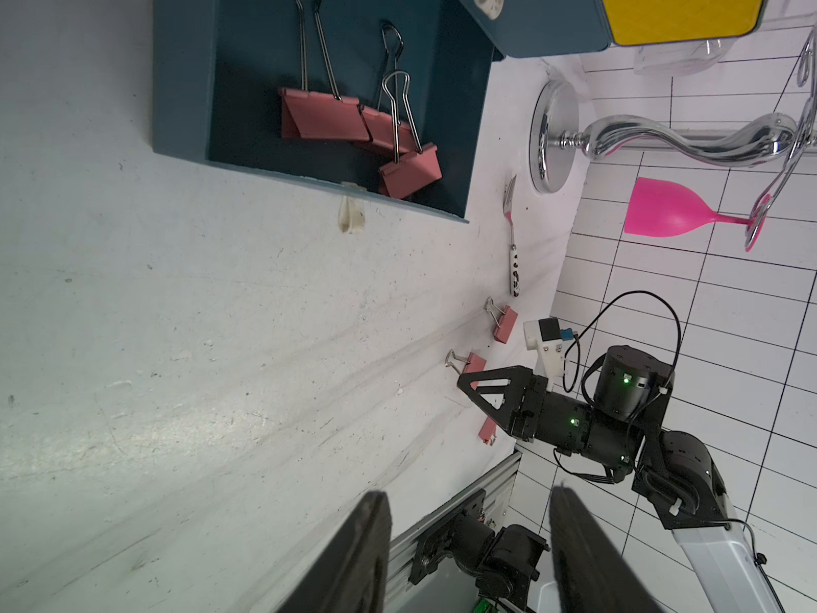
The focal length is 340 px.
State the distance between the gripper fingertips and the pink binder clip located at (503,322). Use mm. Answer: 440 millimeters
